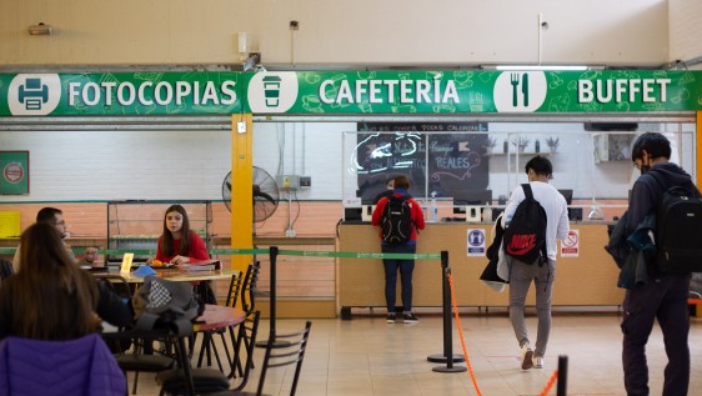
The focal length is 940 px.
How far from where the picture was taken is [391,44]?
36.6 ft

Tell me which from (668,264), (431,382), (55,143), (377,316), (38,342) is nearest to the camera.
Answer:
(38,342)

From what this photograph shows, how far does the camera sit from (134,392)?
6.28 metres

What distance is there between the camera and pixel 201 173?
13402mm

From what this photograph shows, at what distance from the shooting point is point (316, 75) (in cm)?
1073

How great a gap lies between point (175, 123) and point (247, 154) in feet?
2.99

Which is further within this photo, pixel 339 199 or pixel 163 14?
pixel 339 199

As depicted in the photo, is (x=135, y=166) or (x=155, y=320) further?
(x=135, y=166)

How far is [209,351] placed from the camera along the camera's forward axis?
6942 mm

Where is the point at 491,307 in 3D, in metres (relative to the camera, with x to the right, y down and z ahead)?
(1.70, 1.33, 11.33)

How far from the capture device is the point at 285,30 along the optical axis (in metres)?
11.1

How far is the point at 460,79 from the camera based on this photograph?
423 inches

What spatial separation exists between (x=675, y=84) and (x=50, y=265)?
349 inches

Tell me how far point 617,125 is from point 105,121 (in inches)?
264

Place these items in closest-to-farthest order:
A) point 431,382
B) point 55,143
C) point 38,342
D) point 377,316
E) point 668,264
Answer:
point 38,342 < point 668,264 < point 431,382 < point 377,316 < point 55,143

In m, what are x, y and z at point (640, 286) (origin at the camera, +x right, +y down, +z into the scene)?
(1.60, 0.49, 5.17)

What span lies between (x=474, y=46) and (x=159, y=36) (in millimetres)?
3731

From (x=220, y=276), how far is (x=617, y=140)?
7205 millimetres

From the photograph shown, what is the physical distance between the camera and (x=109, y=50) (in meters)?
11.1

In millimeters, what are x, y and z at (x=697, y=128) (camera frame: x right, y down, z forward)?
(3983, -804, 10763)

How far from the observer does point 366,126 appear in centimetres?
1305

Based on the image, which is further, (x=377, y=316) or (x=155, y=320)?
(x=377, y=316)

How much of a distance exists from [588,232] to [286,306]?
11.6ft
